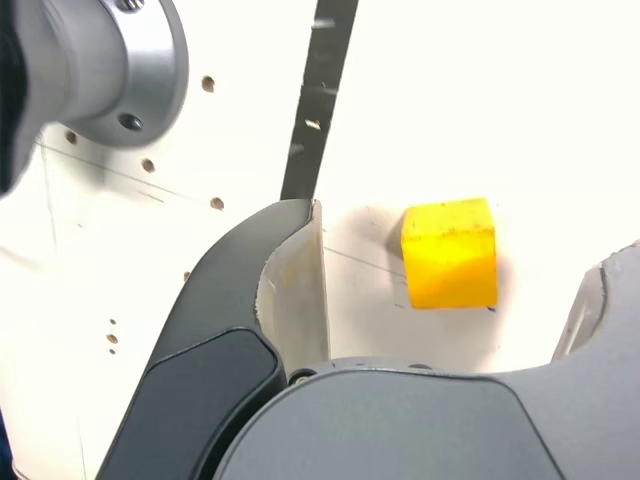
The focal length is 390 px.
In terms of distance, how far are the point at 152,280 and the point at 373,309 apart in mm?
165

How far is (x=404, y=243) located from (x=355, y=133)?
0.065 metres

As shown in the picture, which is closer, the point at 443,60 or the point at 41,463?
the point at 443,60

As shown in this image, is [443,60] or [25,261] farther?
[25,261]

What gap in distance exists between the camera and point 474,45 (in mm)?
172

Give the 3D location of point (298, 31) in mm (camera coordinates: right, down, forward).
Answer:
(-9, -102, 189)

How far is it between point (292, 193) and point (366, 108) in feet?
0.210

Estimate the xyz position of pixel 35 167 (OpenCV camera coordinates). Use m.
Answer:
(-0.200, -0.052, 0.275)

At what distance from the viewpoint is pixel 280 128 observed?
213 millimetres

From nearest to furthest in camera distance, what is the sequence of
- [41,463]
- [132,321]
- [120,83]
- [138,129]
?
[120,83], [138,129], [132,321], [41,463]

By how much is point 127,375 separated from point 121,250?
5.38 inches

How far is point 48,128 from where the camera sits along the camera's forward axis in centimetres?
25.7

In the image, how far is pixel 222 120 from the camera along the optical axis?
220 millimetres

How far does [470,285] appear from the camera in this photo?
7.01 inches

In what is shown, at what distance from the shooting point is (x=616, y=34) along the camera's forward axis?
0.157m

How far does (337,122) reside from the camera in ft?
0.667

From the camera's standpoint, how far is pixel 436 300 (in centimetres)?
18.6

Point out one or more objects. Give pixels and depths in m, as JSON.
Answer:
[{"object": "yellow cube", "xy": [449, 252], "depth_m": 0.174}]
